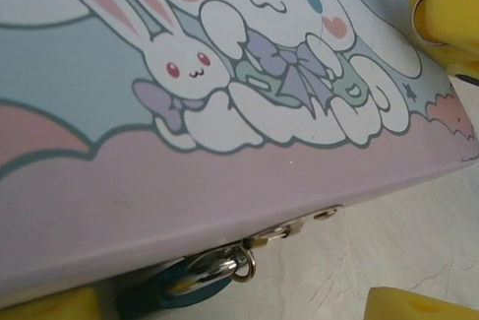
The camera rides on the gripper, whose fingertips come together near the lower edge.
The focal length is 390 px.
Which one is the hand closer to, the pastel cartoon tin at <117, 161> or the small blue padlock at <168, 285>? Answer: the small blue padlock
